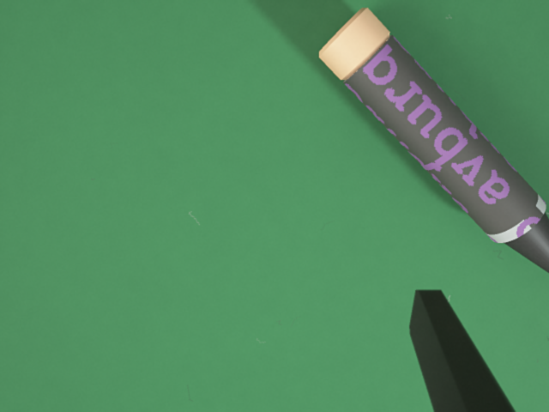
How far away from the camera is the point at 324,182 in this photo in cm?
16.5

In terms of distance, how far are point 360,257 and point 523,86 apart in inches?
2.87

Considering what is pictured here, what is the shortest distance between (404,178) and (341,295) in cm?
4.6

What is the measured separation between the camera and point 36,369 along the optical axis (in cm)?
19.6

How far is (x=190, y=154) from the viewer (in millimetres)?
167

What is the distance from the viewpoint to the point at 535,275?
0.546 ft

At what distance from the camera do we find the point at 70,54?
162 mm

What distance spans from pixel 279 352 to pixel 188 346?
34 mm

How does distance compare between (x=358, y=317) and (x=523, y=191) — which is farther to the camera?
(x=358, y=317)

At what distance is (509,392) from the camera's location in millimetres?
179

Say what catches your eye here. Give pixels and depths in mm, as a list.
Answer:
- marker (438, 135): 139 mm

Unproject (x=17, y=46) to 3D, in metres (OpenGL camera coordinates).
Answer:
(-0.083, 0.052, -0.163)

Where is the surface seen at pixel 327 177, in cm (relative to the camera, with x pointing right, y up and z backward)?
(1.7, 0.9, -16.4)

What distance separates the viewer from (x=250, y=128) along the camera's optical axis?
0.16m

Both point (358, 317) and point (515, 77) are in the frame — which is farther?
point (358, 317)

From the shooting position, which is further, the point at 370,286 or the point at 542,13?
the point at 370,286

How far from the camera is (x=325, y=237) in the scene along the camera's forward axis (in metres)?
0.17

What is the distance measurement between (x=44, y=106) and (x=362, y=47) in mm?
106
